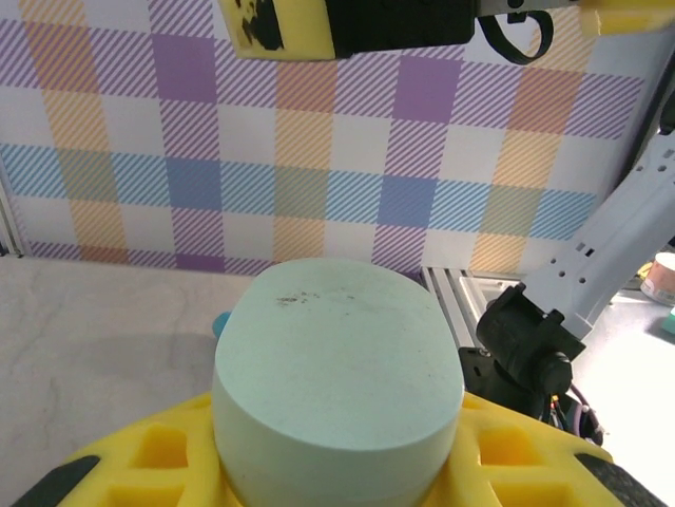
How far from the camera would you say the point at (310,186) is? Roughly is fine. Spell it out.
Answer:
Sixty-eight centimetres.
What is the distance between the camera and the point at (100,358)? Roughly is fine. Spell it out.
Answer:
Forty-nine centimetres.
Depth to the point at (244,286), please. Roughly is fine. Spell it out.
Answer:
Sixty-five centimetres.
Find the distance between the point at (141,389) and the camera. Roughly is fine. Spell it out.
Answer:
Forty-six centimetres.
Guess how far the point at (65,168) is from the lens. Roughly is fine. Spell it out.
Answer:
Sixty-seven centimetres.
